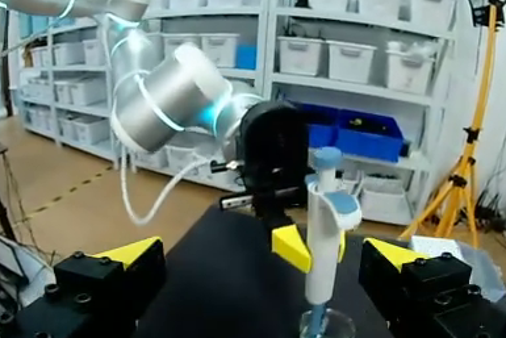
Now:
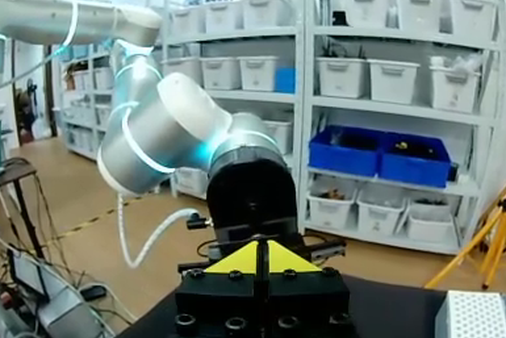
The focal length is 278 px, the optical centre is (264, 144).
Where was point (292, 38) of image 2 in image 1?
[254, 17]
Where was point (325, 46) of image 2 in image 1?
[285, 26]
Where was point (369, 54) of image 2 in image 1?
[328, 35]
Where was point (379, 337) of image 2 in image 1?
[357, 275]
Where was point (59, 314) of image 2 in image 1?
[38, 296]
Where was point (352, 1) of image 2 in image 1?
out of view
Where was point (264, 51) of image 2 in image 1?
[226, 29]
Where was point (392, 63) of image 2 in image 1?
[350, 45]
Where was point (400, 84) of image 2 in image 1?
[357, 65]
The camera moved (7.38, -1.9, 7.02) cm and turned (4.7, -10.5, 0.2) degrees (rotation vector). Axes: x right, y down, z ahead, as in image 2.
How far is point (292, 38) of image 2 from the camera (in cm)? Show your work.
In image 1: (254, 17)
Lens distortion: too large to triangulate
Depth by eye: about 200.6 cm
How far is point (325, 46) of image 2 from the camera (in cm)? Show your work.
In image 1: (285, 26)
Lens distortion: too large to triangulate
Depth by eye: about 175.9 cm
